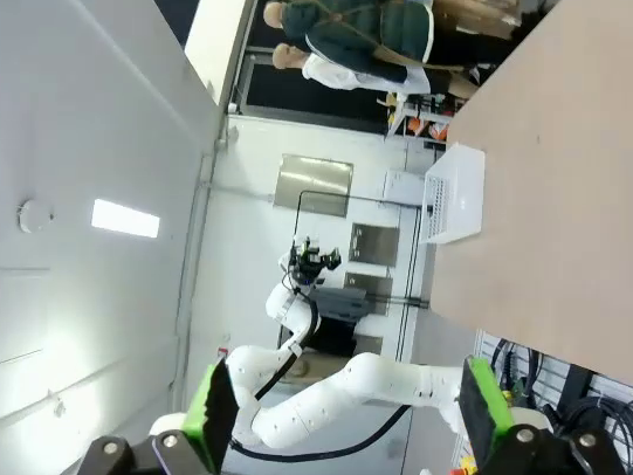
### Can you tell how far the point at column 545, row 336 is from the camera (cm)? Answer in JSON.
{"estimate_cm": 56.3}

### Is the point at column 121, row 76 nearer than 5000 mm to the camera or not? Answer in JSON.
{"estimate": true}

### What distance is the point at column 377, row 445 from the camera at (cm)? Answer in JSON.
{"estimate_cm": 367.6}

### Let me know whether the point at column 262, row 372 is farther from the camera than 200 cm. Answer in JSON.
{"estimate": false}

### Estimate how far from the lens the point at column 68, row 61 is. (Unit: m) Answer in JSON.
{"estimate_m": 1.706}

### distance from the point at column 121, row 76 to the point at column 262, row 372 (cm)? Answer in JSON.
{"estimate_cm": 202.0}

